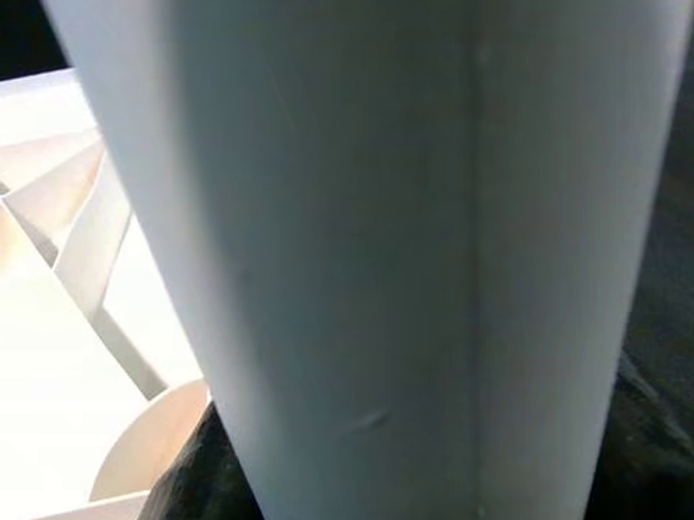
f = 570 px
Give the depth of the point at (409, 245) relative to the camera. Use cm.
4.5 cm
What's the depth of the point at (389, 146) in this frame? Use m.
0.041 m
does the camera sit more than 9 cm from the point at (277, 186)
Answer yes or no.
No
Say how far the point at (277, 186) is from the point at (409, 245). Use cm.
1.1 cm
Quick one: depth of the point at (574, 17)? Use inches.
1.5 in
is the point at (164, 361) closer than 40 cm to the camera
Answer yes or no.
Yes
